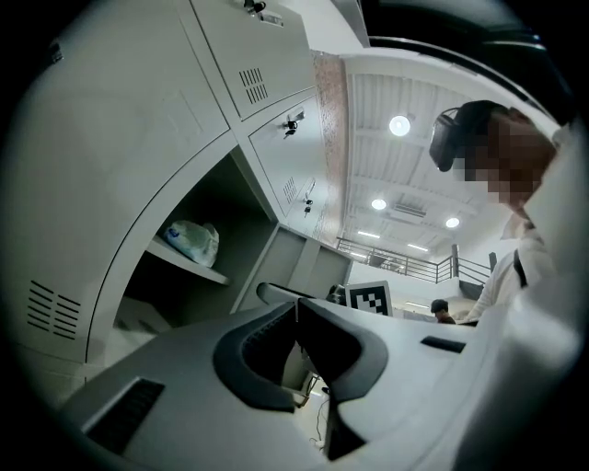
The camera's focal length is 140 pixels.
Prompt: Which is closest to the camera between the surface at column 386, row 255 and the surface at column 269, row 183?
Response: The surface at column 269, row 183 is closer to the camera.

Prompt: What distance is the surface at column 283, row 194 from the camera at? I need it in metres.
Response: 0.4 metres from the camera.

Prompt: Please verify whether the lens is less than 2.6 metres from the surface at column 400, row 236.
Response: Nope

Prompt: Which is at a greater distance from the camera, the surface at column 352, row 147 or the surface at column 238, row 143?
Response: The surface at column 352, row 147, I'd say.

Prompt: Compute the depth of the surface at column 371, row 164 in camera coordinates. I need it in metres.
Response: Maybe 3.6 metres.

